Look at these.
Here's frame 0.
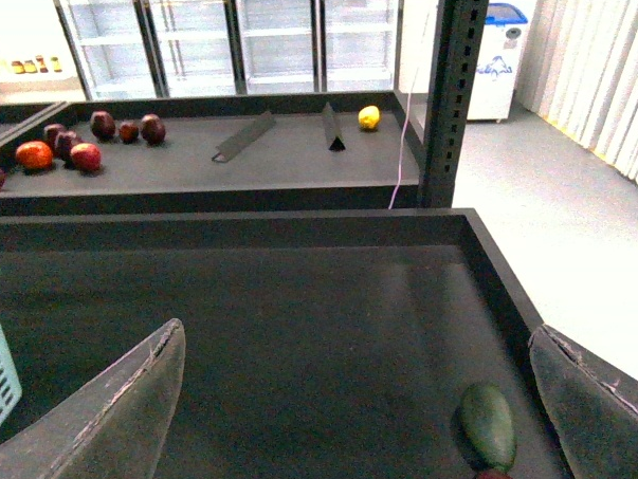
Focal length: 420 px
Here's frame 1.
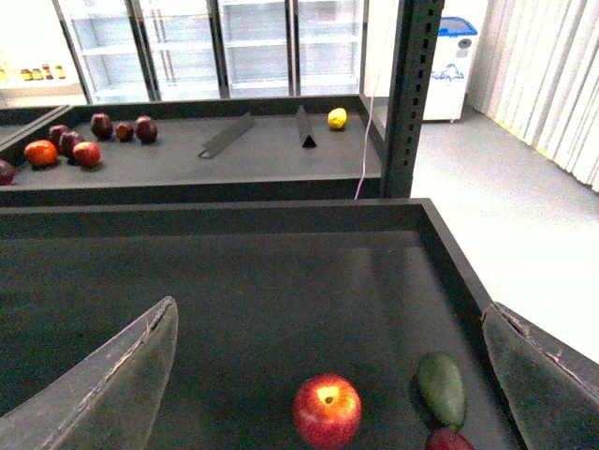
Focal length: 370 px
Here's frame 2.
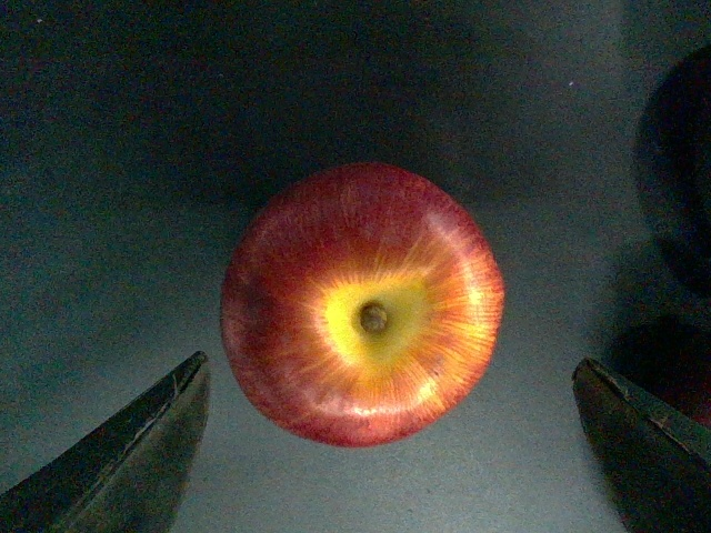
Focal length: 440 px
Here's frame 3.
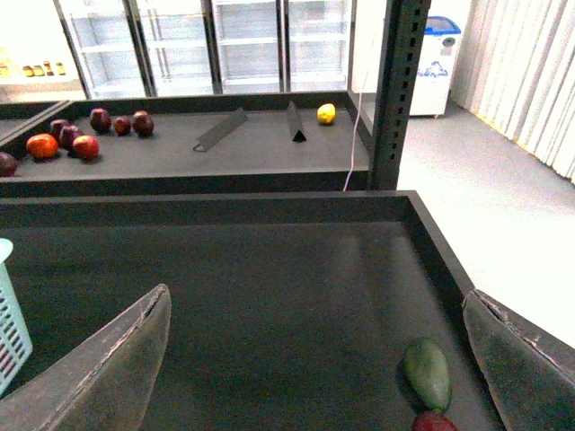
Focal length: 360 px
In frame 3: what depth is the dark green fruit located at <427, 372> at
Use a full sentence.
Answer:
In camera coordinates, the dark green fruit located at <427, 372> has a depth of 46.0 centimetres.
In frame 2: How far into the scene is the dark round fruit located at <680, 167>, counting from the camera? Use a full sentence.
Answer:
The dark round fruit located at <680, 167> lies at roughly 16.1 centimetres from the camera.
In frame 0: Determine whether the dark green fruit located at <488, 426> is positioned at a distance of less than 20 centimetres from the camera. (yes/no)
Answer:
no
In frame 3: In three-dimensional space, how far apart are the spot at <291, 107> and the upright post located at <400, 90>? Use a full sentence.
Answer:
Taking depth into account, the spot at <291, 107> and the upright post located at <400, 90> are 79.9 centimetres apart.
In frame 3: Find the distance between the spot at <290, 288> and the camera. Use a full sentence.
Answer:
The spot at <290, 288> is at a depth of 65.2 centimetres.
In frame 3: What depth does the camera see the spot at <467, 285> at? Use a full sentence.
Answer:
Seen from the camera, the spot at <467, 285> lies at a depth of 56.5 centimetres.
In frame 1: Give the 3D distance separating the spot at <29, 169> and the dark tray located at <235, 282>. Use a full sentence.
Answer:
The distance separating the spot at <29, 169> and the dark tray located at <235, 282> is roughly 89.3 centimetres.
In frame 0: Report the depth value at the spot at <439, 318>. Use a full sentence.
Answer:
The camera sees the spot at <439, 318> at a depth of 65.3 centimetres.
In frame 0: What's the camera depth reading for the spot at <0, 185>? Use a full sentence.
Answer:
The camera is separated from the spot at <0, 185> by 106.5 centimetres.
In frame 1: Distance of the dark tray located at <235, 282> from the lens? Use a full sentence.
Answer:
The dark tray located at <235, 282> sits 69.7 centimetres from the camera.
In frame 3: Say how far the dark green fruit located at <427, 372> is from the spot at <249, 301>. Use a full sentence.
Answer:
The distance separating the dark green fruit located at <427, 372> and the spot at <249, 301> is roughly 30.4 centimetres.
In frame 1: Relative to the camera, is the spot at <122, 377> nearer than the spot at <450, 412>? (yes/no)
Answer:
yes
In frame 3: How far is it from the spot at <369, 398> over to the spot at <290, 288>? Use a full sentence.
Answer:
As the crow flies, the spot at <369, 398> to the spot at <290, 288> is 23.7 centimetres.
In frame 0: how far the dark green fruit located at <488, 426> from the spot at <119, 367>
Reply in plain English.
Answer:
Straight-line distance, the dark green fruit located at <488, 426> to the spot at <119, 367>: 47.2 centimetres.
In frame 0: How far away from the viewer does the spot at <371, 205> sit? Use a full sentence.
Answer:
In camera coordinates, the spot at <371, 205> has a depth of 88.9 centimetres.
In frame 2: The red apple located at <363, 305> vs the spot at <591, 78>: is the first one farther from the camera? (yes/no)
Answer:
no
